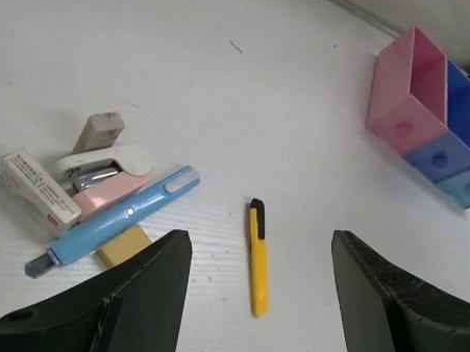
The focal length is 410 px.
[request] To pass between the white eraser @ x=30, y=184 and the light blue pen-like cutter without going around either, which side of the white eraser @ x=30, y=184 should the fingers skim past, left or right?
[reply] right
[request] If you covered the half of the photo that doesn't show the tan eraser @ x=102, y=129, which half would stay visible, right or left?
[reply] left
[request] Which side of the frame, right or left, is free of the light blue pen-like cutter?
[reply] right
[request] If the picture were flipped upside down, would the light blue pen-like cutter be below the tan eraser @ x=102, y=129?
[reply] no
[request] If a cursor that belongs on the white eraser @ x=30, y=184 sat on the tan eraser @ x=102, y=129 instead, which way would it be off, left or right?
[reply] right
